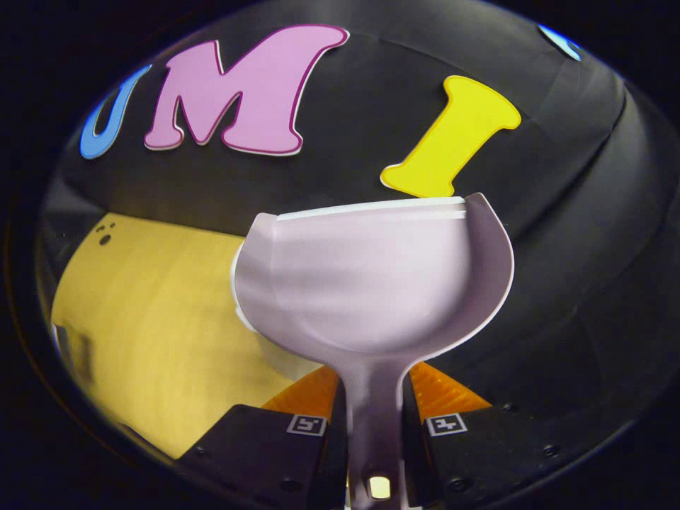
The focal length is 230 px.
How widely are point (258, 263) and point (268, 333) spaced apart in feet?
0.236

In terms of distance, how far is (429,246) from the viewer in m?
0.160

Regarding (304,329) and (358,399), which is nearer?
(358,399)

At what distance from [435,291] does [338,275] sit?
7.2 centimetres

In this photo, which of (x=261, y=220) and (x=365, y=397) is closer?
(x=365, y=397)

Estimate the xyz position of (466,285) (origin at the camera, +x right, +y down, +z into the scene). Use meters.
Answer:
(0.088, 0.024, 0.139)

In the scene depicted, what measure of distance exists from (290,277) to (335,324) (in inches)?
2.25

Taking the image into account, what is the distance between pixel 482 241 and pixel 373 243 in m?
0.084

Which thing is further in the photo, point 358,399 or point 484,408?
point 358,399

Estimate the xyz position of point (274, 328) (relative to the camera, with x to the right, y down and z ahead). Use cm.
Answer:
(-4.5, 5.5, 14.1)

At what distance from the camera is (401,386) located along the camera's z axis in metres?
0.093

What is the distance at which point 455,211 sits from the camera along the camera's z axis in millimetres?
165

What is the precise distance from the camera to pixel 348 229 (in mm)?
183

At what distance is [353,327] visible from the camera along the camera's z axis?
0.494 ft

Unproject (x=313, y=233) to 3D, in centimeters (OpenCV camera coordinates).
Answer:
(-2.3, -2.1, 19.2)

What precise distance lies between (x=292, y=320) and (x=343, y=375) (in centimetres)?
7.2

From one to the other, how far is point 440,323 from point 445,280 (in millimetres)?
36

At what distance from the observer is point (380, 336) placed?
14.2 centimetres

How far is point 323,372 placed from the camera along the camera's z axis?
0.115m

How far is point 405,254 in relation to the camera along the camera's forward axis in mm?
163

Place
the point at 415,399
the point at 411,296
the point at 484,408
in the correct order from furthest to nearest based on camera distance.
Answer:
the point at 411,296, the point at 415,399, the point at 484,408

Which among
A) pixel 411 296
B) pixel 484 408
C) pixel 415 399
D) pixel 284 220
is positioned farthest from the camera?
pixel 284 220

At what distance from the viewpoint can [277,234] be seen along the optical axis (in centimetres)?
20.3
